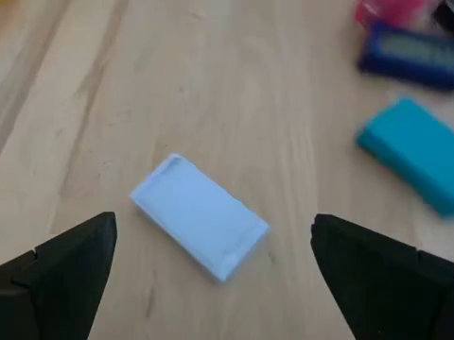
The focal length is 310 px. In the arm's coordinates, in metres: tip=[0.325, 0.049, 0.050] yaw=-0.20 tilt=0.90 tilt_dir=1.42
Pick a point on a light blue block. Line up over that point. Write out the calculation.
Light blue block: at (436, 160)
Going straight down, the gripper lands at: (210, 261)
Offset right in the image ≈ 0.118 m
Offset up in the image ≈ 0.046 m
Image right, in the arm's axes = (cos(yaw), sin(yaw)) = (cos(-0.20), sin(-0.20)) = (0.980, -0.199)
Image up, in the arm's axes = (-sin(yaw), cos(yaw)) = (0.199, 0.980)
Move = offset right * image right + offset up * image up = 0.118 * (0.980, -0.199) + 0.046 * (0.199, 0.980) = (0.125, 0.022) m
Goal = tip + move = (0.325, 0.049) + (0.125, 0.022) = (0.450, 0.071) m
Length of the move = sqrt(0.125^2 + 0.022^2) = 0.127 m
Already lined up (within 0.02 m)? 0.127 >= 0.02, so no
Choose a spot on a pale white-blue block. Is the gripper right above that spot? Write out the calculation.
Pale white-blue block: at (206, 220)
Going straight down, the gripper lands at: (210, 261)
Offset right in the image ≈ -0.001 m
Offset up in the image ≈ 0.020 m
Image right, in the arm's axes = (cos(yaw), sin(yaw)) = (cos(-0.20), sin(-0.20)) = (0.980, -0.199)
Image up, in the arm's axes = (-sin(yaw), cos(yaw)) = (0.199, 0.980)
Move = offset right * image right + offset up * image up = -0.001 * (0.980, -0.199) + 0.020 * (0.199, 0.980) = (0.003, 0.020) m
Goal = tip + move = (0.325, 0.049) + (0.003, 0.020) = (0.328, 0.069) m
Length of the move = sqrt(0.003^2 + 0.020^2) = 0.02022 m
Lined up (within 0.02 m)? 0.02022 >= 0.02, so no
